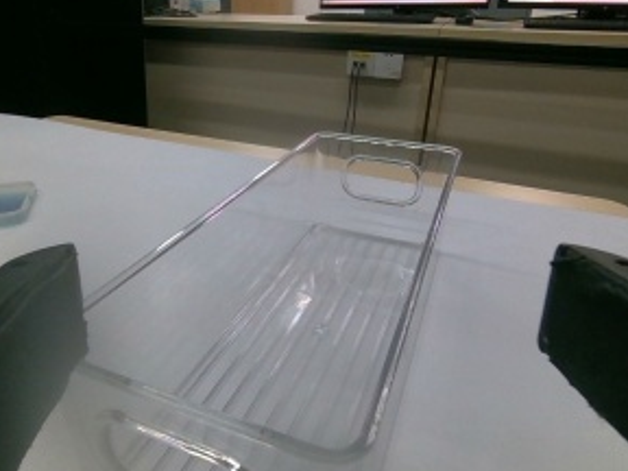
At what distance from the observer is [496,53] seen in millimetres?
1051

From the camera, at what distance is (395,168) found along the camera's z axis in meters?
0.331

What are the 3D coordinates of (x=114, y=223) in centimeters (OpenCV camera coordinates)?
(-15.7, -0.9, 35.9)

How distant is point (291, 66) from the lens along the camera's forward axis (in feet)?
5.124

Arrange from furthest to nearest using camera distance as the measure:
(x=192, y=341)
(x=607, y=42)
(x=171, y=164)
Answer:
(x=607, y=42)
(x=171, y=164)
(x=192, y=341)

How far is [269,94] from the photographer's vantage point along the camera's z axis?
162.7 centimetres

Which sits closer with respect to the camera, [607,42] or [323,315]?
[323,315]

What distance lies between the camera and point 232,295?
25.7cm

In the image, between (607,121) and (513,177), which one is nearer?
(607,121)

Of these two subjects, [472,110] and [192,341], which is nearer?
[192,341]

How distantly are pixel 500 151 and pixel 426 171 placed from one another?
4.273 feet

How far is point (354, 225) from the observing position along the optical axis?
0.355 m

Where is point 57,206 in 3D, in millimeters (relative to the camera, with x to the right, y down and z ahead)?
(-219, -25, 384)

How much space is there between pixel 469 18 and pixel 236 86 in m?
0.808

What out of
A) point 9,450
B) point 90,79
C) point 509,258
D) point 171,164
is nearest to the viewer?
point 9,450

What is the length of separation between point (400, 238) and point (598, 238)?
5.87 inches

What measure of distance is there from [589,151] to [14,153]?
147.2cm

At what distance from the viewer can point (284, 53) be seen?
5.084 ft

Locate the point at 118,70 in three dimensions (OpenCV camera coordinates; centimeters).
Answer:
(-59.1, -49.9, 137.5)

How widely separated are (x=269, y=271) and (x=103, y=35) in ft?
4.333

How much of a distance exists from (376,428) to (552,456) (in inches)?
5.11

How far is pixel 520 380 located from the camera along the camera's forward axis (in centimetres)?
23.5

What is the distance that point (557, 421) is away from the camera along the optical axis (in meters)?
0.215
